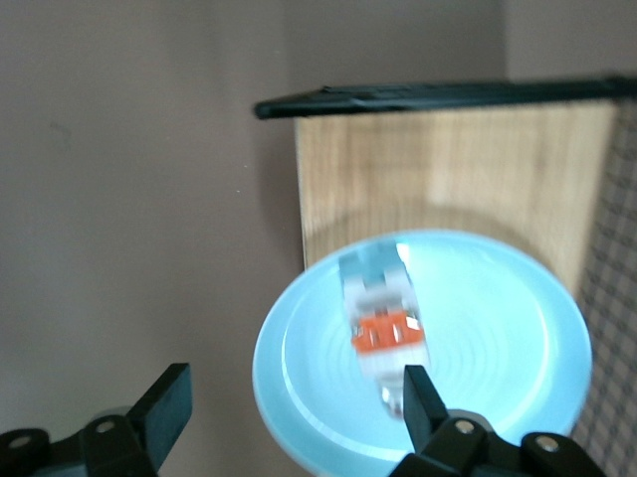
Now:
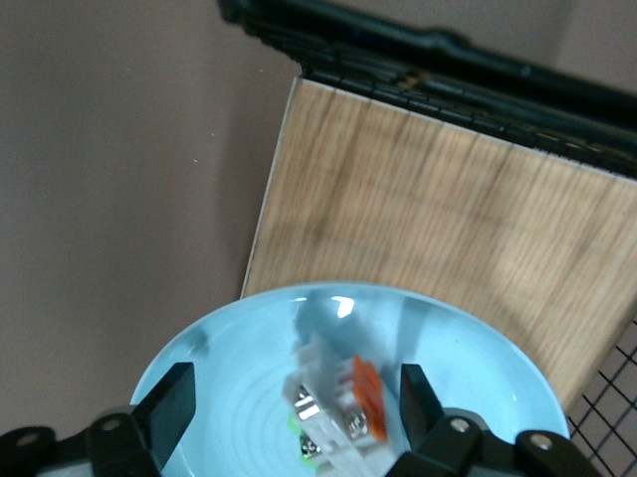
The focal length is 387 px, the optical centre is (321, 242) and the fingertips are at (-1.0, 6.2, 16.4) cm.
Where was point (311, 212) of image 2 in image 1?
[335, 199]
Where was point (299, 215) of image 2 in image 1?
[327, 204]
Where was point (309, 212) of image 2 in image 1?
[334, 200]
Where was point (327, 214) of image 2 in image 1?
[347, 197]
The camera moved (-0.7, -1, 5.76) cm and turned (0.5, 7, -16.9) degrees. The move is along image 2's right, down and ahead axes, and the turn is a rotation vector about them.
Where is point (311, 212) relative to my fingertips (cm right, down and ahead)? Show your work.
In image 1: (335, 199)
Lens distortion: small, but the parallax is too slight for a reliable depth
Estimated depth ≈ 14.9 cm
Right of the camera = (x − centre x) × depth / focal length = (311 − 321) × 14.9 / 387 = -0.4 cm
Down from the camera = (y − centre y) × depth / focal length = (212 − 242) × 14.9 / 387 = -1.2 cm
Offset = (right, down, depth) − fingertips = (-0.4, -1.2, 14.9) − (-1.0, 6.2, 16.4) = (0.6, -7.4, -1.5) cm
Would closing now pinch that exact spot? no
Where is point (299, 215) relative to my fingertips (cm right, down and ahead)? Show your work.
In image 1: (327, 204)
Lens distortion: small
Corrected for the turn = (327, 204) rotated by (-0.5, -7, 16.9) degrees = (291, 204)
Parallax in y = 204 − 215 = -11 px
Pixels from centre = 204 − 242 = -38 px
Depth = (focal length × move down − pixels from centre × move ahead) / parallax = (387 × (-1) − (-38) × 5.76) / (-11) = (-387 − (-218.88)) / (-11) = -168.12 / (-11) = 15.3 cm
Right of the camera = (x − centre x) × depth / focal length = (299 − 321) × 15.3 / 387 = -0.9 cm
Down from the camera = (y − centre y) × depth / focal length = (215 − 242) × 15.3 / 387 = -1.1 cm
Offset = (right, down, depth) − fingertips = (-0.9, -1.1, 15.3) − (-1.0, 6.2, 16.4) = (0.1, -7.3, -1.1) cm
Would closing now pinch that exact spot? no
